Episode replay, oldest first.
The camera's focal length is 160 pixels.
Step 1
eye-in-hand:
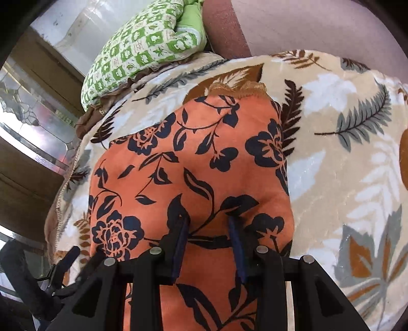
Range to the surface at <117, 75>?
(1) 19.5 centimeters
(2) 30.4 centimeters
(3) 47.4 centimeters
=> (2) 30.4 centimeters
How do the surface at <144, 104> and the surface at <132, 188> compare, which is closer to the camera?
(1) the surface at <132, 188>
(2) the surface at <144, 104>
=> (1) the surface at <132, 188>
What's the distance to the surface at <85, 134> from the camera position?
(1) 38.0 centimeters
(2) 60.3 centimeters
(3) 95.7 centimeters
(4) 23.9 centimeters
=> (1) 38.0 centimeters
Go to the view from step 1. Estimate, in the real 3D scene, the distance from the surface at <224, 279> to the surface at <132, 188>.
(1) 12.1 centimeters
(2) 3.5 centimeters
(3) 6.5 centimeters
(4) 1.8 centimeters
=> (1) 12.1 centimeters
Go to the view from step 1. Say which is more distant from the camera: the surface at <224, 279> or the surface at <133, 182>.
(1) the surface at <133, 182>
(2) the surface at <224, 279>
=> (1) the surface at <133, 182>
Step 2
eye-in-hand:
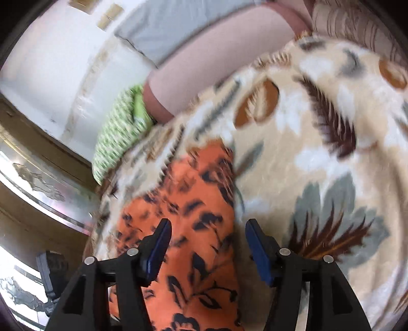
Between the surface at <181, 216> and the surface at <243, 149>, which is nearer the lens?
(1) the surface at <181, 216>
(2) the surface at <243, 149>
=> (1) the surface at <181, 216>
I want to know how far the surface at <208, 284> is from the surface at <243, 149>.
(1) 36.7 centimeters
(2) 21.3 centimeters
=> (2) 21.3 centimeters
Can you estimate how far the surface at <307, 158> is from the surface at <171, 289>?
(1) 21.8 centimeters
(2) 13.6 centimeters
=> (1) 21.8 centimeters
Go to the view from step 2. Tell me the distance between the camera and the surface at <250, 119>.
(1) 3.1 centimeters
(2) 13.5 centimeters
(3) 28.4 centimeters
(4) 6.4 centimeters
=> (3) 28.4 centimeters
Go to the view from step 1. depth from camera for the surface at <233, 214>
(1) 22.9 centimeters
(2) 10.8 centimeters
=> (2) 10.8 centimeters
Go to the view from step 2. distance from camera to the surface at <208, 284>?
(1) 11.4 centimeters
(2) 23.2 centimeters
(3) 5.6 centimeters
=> (1) 11.4 centimeters
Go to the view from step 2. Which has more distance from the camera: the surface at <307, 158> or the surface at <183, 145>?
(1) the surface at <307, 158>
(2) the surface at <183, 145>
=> (2) the surface at <183, 145>
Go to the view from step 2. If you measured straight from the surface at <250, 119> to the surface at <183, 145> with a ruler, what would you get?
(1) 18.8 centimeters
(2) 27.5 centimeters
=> (1) 18.8 centimeters
